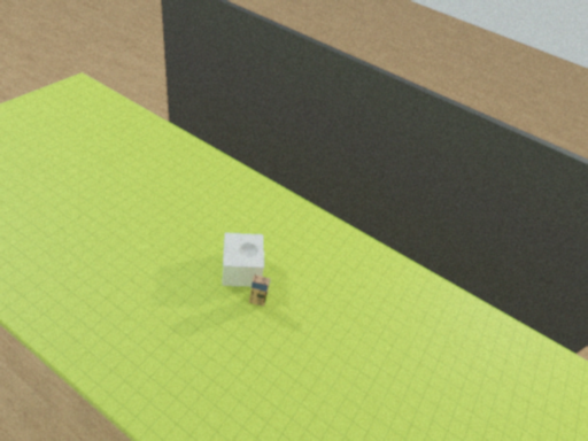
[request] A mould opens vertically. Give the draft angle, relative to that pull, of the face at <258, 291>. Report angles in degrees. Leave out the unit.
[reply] 0
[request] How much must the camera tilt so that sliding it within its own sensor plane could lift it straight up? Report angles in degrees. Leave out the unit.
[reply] 46
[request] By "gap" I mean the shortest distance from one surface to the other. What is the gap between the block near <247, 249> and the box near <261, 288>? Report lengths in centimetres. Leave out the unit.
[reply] 2.0
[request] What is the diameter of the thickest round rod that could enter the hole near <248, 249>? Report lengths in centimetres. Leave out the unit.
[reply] 3.2
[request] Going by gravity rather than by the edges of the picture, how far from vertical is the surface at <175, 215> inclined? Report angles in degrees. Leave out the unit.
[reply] 90
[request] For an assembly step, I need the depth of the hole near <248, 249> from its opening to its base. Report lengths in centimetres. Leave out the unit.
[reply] 0.9
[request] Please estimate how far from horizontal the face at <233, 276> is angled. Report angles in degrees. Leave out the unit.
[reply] 90
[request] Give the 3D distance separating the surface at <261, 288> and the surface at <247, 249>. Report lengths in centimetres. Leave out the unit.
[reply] 8.1
